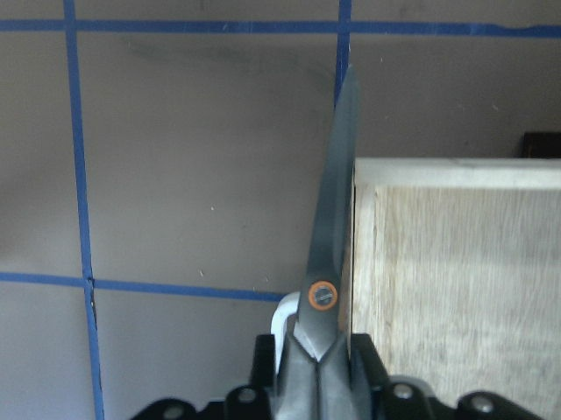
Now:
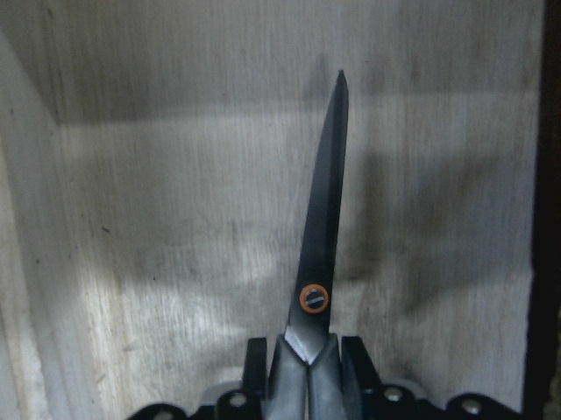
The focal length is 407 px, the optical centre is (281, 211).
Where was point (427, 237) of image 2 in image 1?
out of view
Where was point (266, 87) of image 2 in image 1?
[514, 249]
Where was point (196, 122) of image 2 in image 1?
[461, 266]
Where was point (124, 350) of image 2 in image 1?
hidden
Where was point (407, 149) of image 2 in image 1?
out of view
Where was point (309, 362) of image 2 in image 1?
moved
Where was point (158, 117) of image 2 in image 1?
[436, 261]
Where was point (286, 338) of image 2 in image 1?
moved
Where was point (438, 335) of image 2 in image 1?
out of view
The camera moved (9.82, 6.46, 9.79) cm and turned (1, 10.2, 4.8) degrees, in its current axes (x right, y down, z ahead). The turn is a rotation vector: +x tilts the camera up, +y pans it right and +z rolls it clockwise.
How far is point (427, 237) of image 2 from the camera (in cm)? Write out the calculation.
Same point in image 1: out of view, so can't triangulate
Depth by eye ≈ 16.9 cm
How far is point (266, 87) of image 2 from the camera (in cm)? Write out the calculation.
Same point in image 1: (514, 249)
Lens distortion: small
With the camera's turn undone = (514, 249) rotated by (-1, -10.2, -4.8) degrees = (429, 238)
Parallax in x = 429 - 266 = 163 px
Pixels from centre = 429 - 281 = 148 px
Depth = (focal length · move right - pixels from centre · move ahead) / parallax = (407 · 9.82 - 148 · 9.79) / 163 = (3996.74 - 1448.92) / 163 = 2547.82 / 163 = 15.6 cm
